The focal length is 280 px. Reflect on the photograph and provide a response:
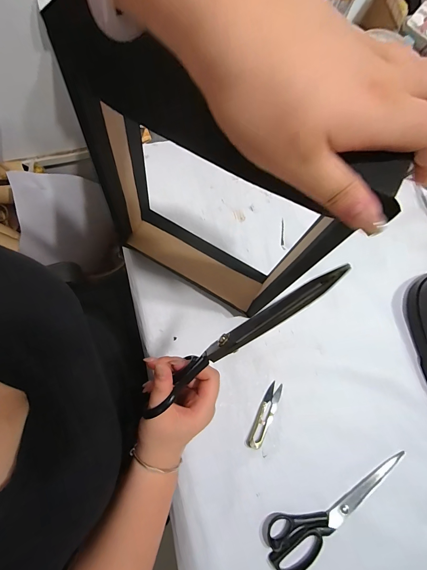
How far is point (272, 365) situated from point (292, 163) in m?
0.34

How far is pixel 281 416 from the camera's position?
1.381 feet

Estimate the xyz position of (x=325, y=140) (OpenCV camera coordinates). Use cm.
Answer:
(5.3, -6.8, 15.7)

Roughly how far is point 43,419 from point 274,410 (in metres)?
0.32

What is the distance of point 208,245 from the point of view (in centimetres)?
48.7

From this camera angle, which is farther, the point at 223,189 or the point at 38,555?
the point at 223,189

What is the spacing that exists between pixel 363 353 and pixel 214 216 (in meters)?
0.33

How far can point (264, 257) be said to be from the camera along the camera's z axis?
50.8 centimetres

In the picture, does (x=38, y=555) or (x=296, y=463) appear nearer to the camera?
(x=38, y=555)

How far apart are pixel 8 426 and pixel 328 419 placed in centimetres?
41.7

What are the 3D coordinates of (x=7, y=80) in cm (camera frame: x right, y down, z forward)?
(-47.3, -45.2, 67.2)

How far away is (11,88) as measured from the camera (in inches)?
27.40

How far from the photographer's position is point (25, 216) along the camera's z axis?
775 mm

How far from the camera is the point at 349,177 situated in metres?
0.17

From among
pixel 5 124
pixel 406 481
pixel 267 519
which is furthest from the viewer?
pixel 5 124

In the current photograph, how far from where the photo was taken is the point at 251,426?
0.41m

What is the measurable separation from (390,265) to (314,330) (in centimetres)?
16.1

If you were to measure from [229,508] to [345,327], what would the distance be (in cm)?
32.8

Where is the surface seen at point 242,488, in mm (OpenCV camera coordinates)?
(41, 297, 376)

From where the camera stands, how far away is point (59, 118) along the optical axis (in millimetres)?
810

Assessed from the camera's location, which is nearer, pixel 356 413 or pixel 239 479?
pixel 239 479

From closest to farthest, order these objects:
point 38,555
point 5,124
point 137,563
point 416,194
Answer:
point 38,555, point 137,563, point 416,194, point 5,124

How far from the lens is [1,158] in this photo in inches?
32.74
